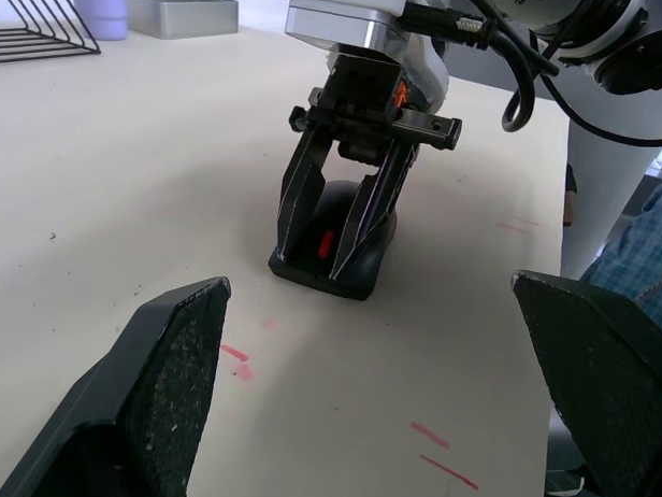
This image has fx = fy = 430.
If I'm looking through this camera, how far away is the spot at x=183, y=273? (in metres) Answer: 0.214 m from the camera.
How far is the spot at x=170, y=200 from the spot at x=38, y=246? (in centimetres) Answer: They're about 7.8 cm apart.
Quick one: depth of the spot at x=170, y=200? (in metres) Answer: It's 0.269 m away.
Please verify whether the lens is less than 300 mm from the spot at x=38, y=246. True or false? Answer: True
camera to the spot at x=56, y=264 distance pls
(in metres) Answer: 0.210 m from the camera.
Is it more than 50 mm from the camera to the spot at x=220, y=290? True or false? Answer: True
